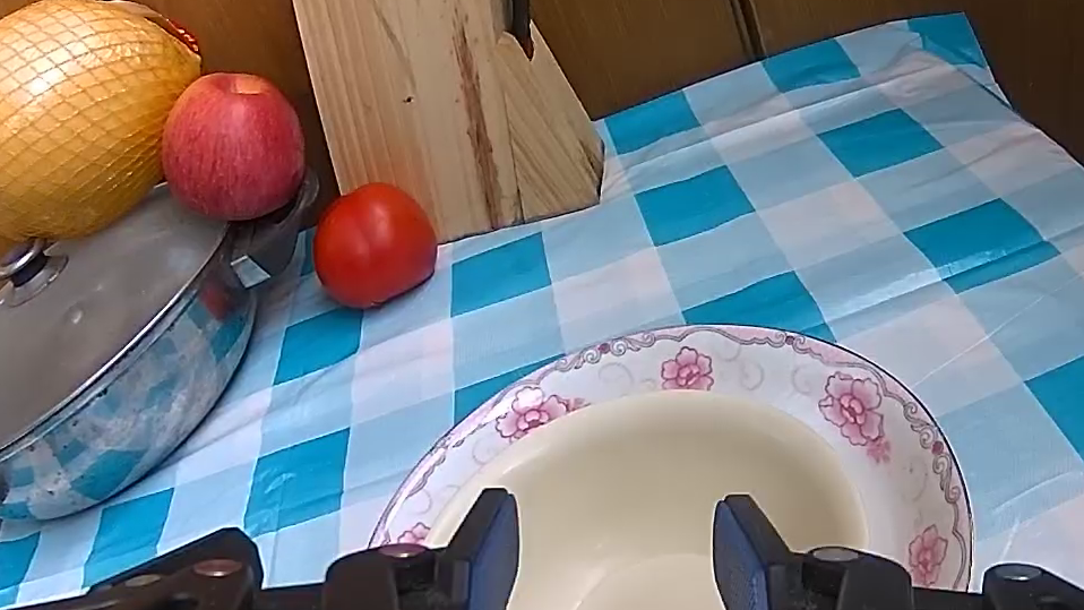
In standard image coordinates, is the x value of the pot located at <104, 344> greater than half the image width?
no
Which direction, left or right from the camera's perspective, does the knife block located at <431, 100> travel if someone pushes it directly toward the apple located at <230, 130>?
left
Treated as a south-up map, would the tomato located at <375, 238> lie to the south of the knife block located at <431, 100>?
no
If you faced the camera, which of your ears, left or right, would be farther from the pot located at <104, 344>?
left
If the knife block located at <431, 100> rolls and bumps the apple, does the apple get pushed right or left as the camera sees it?
left
